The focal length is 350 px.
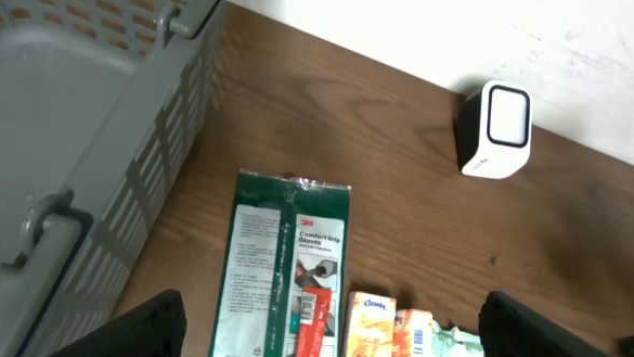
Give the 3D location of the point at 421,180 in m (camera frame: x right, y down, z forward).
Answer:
(0.150, 0.003, 0.502)

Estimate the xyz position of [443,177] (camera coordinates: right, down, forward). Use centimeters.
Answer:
(18.8, -0.2, 51.5)

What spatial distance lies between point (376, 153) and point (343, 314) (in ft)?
0.730

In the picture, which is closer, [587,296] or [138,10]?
[138,10]

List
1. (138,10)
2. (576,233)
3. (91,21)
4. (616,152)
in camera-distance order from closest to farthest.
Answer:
(138,10) → (91,21) → (576,233) → (616,152)

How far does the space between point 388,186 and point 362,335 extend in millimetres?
201

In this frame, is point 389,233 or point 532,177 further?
point 532,177

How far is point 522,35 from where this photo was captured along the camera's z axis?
0.466 metres

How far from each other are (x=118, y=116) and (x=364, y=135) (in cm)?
35.9

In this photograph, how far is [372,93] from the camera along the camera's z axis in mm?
538

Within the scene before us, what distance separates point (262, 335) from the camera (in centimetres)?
36.0

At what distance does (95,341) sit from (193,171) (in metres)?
0.372

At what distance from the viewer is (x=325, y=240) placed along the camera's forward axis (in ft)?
1.378

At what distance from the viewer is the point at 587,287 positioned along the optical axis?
1.671 ft

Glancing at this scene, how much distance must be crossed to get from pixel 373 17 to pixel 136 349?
0.514 metres

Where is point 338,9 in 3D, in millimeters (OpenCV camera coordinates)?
(31, -239, 500)

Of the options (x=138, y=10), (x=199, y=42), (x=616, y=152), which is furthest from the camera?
(x=616, y=152)

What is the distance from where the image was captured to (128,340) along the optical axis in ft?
0.235

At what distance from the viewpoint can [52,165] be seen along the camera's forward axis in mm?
364

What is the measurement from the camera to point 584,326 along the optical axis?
0.482 meters

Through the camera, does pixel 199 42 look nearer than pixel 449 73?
Yes

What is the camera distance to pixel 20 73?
15.36 inches

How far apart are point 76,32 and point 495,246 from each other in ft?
1.967
